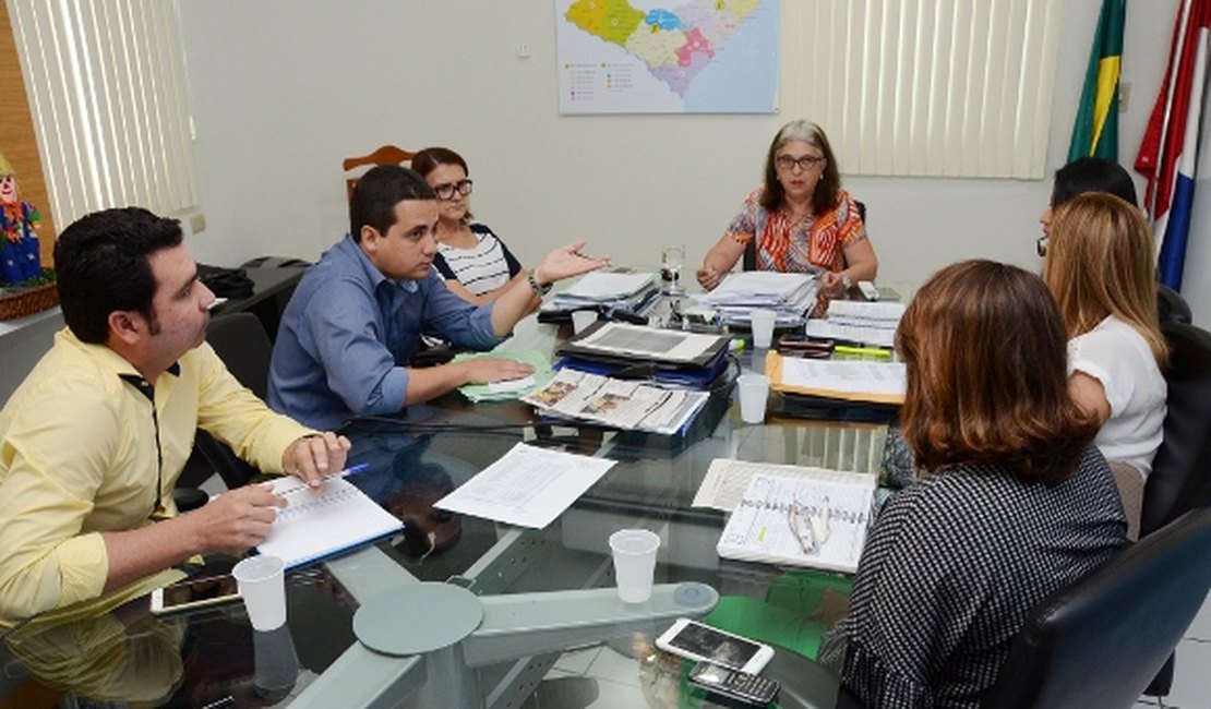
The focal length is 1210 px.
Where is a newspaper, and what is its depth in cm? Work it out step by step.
Pixel: (616, 403)
Edges: (522, 398), (696, 410)
Size in the image = √((696 − 522)² + (410 − 398)²) = 174 px
Real size ≈ 26.4 cm
Depth = focal length × real size / size in the image = 1210 × 26.4 / 174 = 183.6 cm
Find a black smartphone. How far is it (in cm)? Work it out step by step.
Pixel: (734, 684)
Edges: (690, 672), (777, 695)
Size in the image = √((777 − 690)² + (695 − 672)²) = 90 px
Real size ≈ 8.8 cm
Depth = focal length × real size / size in the image = 1210 × 8.8 / 90 = 118.3 cm
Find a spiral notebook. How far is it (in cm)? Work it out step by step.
Pixel: (801, 520)
Edges: (719, 535), (870, 511)
Size in the image = √((870 − 719)² + (535 − 511)²) = 153 px
Real size ≈ 18.3 cm
Depth = focal length × real size / size in the image = 1210 × 18.3 / 153 = 144.7 cm
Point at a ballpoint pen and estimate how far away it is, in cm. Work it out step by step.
Pixel: (332, 476)
Edges: (277, 491), (370, 465)
Size in the image = √((370 − 277)² + (491 − 465)²) = 97 px
Real size ≈ 13.1 cm
Depth = focal length × real size / size in the image = 1210 × 13.1 / 97 = 163.4 cm
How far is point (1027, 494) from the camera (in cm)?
122.3
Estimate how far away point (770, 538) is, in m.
1.419
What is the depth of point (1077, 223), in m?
1.760
